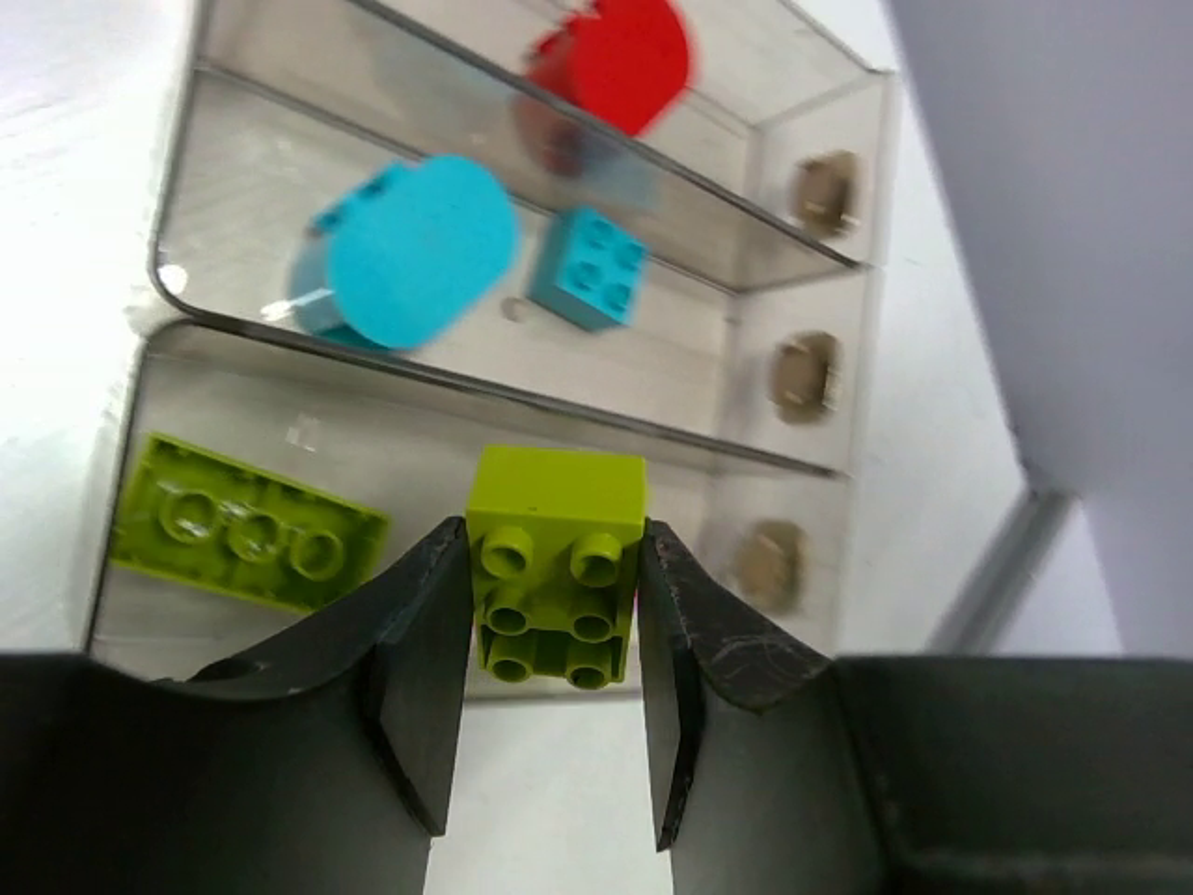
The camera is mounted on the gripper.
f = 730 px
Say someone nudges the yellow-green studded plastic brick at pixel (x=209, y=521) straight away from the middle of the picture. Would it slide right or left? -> left
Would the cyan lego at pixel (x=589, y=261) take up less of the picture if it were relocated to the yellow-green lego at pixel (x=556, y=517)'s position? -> no
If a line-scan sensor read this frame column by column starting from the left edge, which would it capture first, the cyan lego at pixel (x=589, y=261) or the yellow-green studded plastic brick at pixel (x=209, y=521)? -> the yellow-green studded plastic brick
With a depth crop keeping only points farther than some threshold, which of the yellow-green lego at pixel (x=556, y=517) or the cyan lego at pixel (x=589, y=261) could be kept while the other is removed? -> the cyan lego
